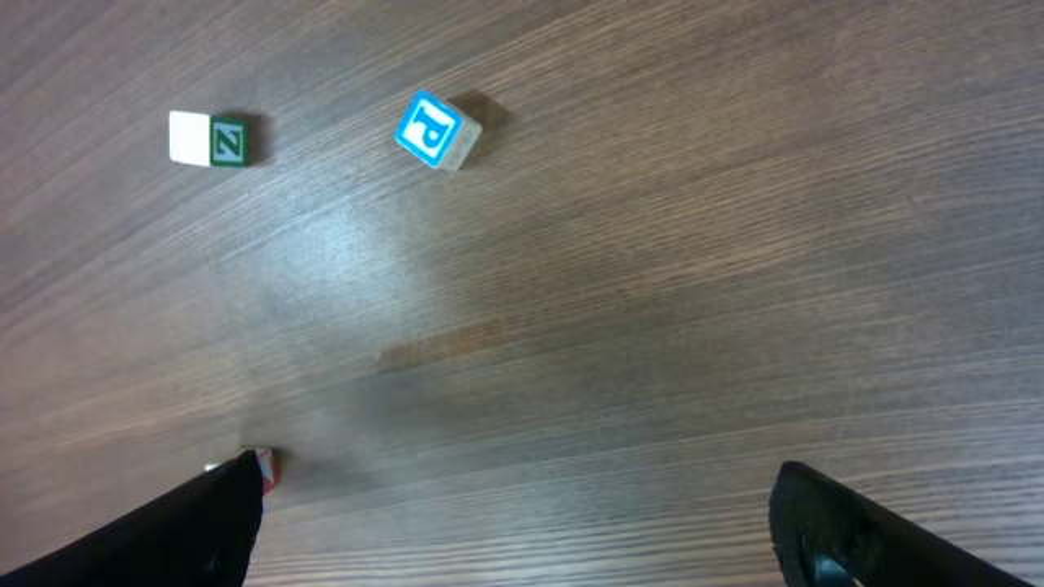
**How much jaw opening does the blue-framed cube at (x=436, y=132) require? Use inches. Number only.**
1.5

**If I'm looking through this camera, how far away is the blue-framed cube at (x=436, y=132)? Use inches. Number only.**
10.6

